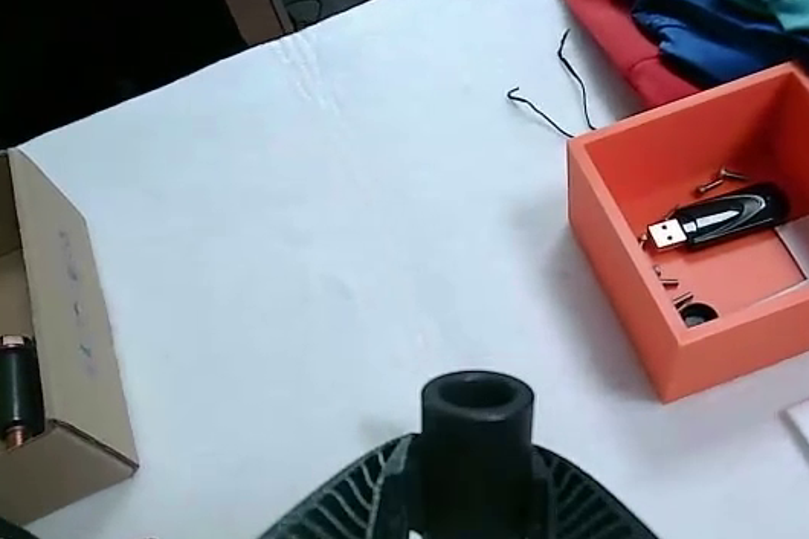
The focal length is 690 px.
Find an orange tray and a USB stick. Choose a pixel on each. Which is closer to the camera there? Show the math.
Orange tray: at (788, 313), depth: about 23.5 cm
USB stick: at (719, 220), depth: about 29.1 cm
Depths: 23.5 < 29.1
Closer to the camera: orange tray
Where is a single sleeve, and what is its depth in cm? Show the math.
Position in the image: (478, 428)
Opposite edges: (410, 490), (535, 481)
Span in the image = sqrt((535 - 410)^2 + (490 - 481)^2) = 125 px
Actual span: about 2.4 cm
Distance = focal length * actual span / span in the image = 690 * 2.4 / 125 = 13.2 cm
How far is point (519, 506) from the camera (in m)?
0.132
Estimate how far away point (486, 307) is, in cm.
30.1
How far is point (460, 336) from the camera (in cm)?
29.6
